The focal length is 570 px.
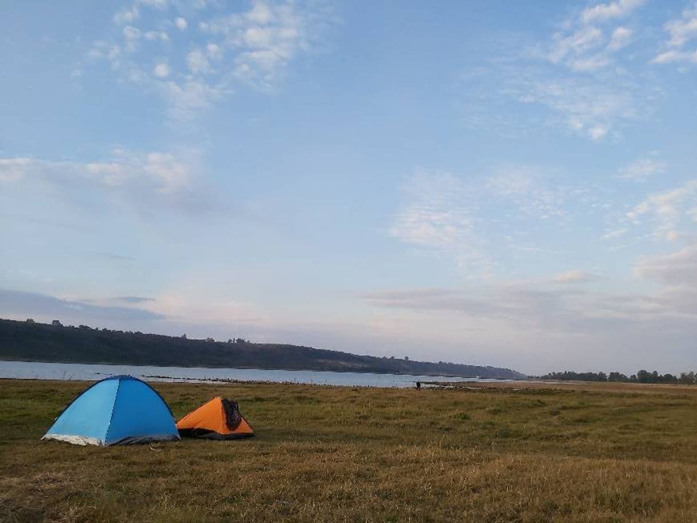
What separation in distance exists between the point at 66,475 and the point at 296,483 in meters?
4.31

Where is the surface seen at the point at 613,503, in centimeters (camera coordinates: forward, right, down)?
(967, 452, 413)

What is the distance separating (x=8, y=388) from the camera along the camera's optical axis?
31.9m

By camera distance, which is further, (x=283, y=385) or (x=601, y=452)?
(x=283, y=385)

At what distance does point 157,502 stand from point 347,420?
1455 cm

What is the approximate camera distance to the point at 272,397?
101 feet

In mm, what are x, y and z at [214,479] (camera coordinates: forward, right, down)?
(10693, -2529, 4127)

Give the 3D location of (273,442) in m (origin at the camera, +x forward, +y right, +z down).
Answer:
(16.64, -2.20, 5.33)

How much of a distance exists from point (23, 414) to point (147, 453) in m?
9.91

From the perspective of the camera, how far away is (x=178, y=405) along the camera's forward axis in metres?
27.3

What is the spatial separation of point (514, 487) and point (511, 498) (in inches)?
32.3

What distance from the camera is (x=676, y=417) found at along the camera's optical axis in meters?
27.6

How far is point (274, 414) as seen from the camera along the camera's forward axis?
2409 centimetres

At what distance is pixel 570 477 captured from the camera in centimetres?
1123

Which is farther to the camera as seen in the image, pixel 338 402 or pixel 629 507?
pixel 338 402

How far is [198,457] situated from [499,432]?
1224 cm

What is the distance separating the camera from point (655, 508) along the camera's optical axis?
375 inches

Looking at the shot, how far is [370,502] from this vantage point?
9051mm

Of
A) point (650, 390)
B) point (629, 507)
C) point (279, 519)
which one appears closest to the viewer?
point (279, 519)

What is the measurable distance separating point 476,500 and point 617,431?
1618 centimetres

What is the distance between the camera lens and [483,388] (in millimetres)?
63605

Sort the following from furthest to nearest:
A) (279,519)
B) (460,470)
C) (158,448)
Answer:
1. (158,448)
2. (460,470)
3. (279,519)

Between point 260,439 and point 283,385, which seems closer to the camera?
point 260,439
